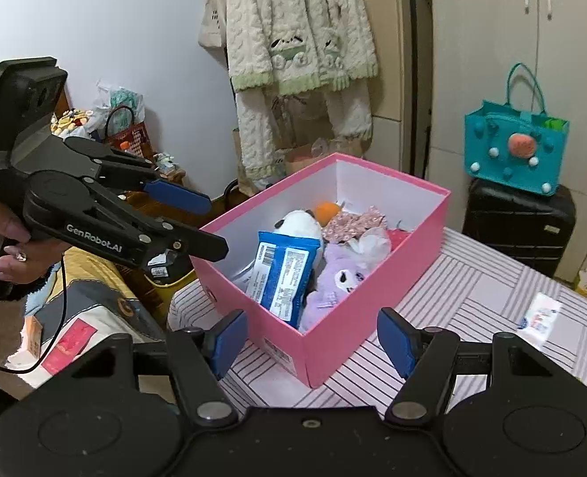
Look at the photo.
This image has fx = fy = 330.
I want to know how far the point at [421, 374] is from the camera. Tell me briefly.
Roughly 7.0 cm from the viewpoint.
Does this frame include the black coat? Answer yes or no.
no
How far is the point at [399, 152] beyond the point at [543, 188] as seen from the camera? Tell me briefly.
61.4 cm farther.
